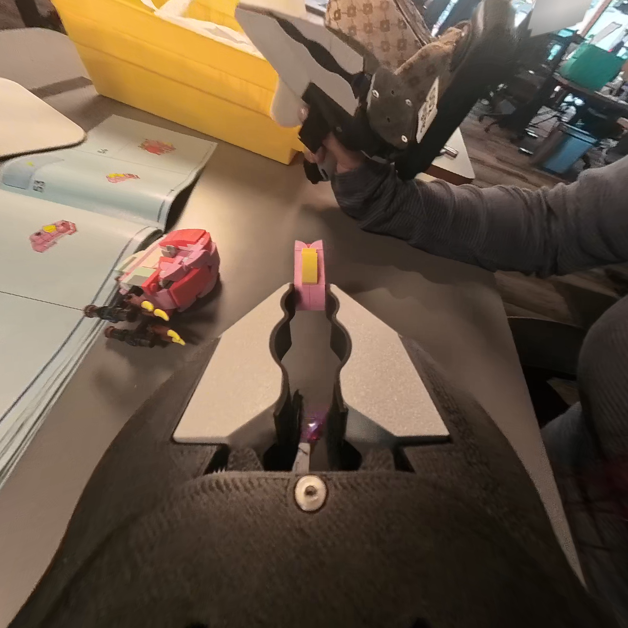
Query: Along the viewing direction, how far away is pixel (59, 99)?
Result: 0.313 m.
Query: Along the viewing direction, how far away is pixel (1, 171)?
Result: 0.210 m.
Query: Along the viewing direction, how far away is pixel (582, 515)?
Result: 0.216 m.
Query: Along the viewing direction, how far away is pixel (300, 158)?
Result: 0.379 m.
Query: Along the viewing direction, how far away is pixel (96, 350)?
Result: 0.163 m.
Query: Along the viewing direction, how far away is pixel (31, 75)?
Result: 0.332 m.
